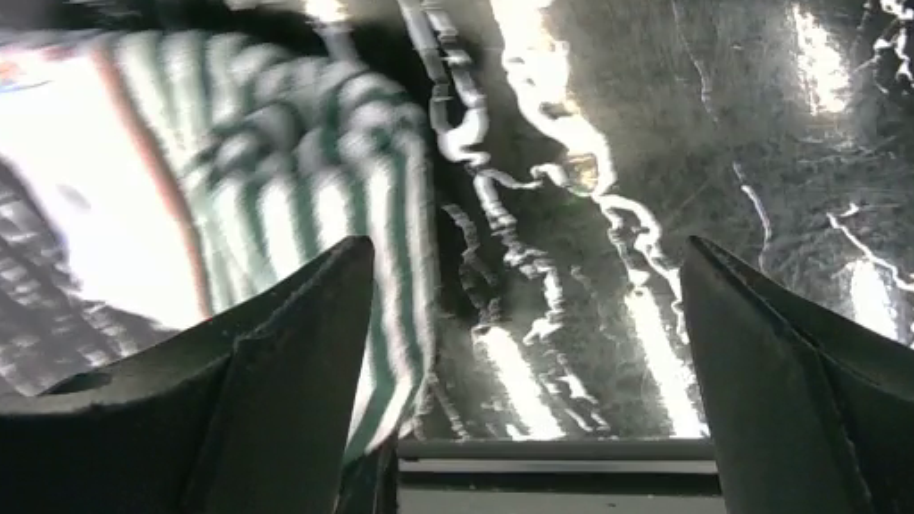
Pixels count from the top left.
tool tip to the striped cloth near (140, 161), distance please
about 21.0cm

